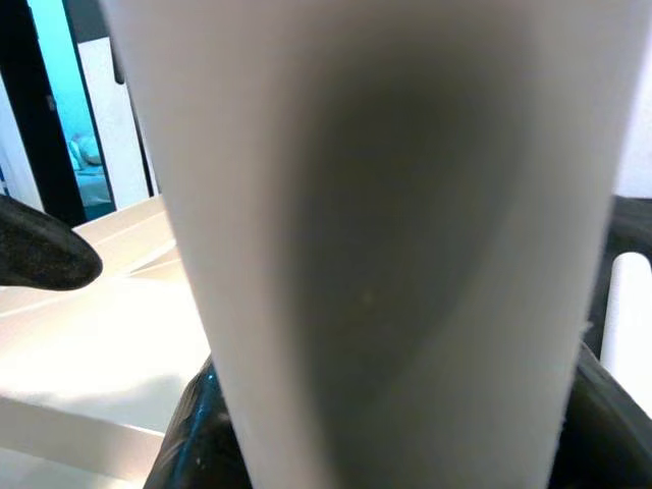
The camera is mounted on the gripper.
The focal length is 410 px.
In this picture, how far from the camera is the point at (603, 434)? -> ~5.8 centimeters
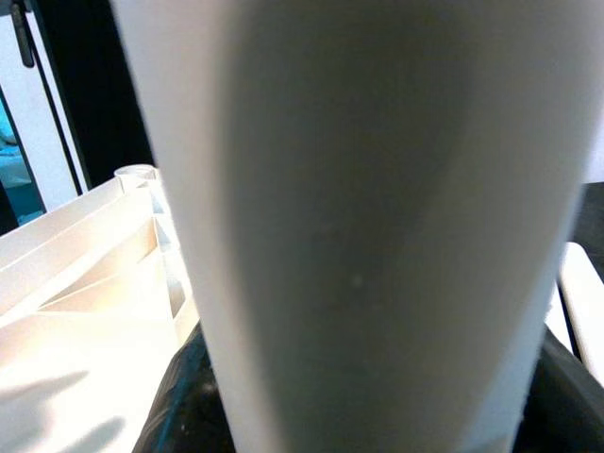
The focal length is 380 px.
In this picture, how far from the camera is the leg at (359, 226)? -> ~4.2 centimeters
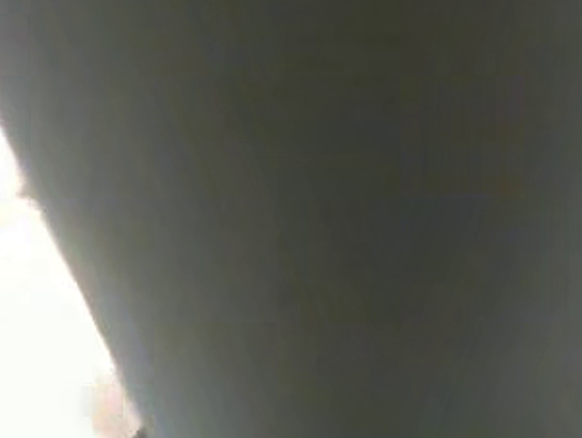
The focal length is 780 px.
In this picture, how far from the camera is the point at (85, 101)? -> ~4.6 centimeters
